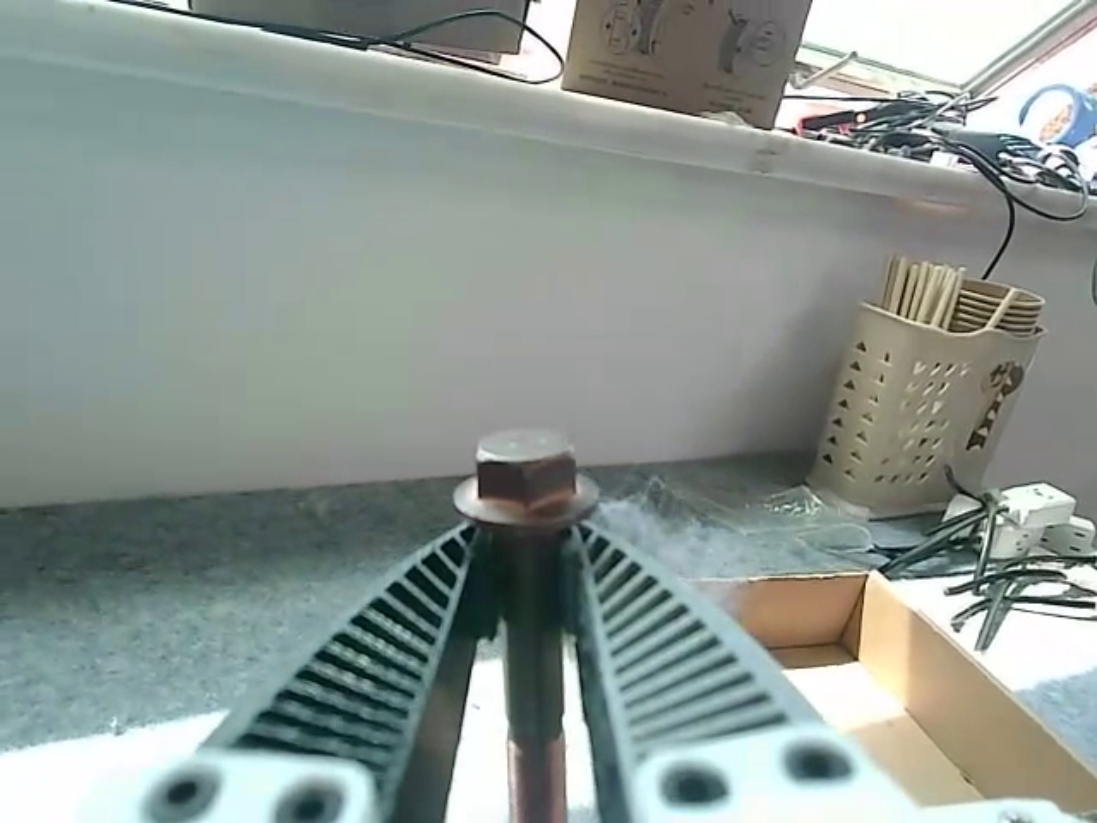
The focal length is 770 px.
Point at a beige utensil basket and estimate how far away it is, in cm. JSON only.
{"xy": [923, 398], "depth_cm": 60.3}
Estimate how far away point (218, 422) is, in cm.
47.2
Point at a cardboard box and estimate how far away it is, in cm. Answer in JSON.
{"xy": [679, 55], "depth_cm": 53.1}
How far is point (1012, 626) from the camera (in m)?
0.50
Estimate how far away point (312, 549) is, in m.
0.45
